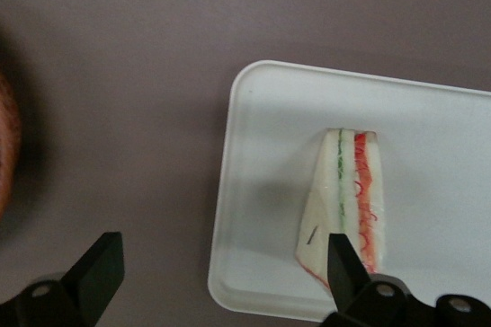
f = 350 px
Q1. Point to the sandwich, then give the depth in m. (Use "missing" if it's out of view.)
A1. x=346, y=193, 0.293 m

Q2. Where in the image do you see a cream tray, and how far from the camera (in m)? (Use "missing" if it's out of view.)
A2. x=468, y=176, 0.341 m

